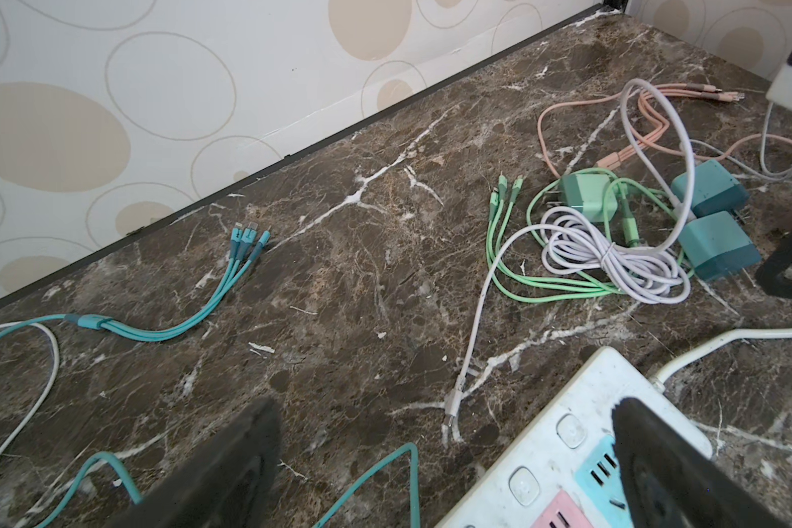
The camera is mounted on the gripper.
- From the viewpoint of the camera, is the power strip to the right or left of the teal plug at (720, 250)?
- Left
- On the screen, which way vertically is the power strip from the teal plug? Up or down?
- Down
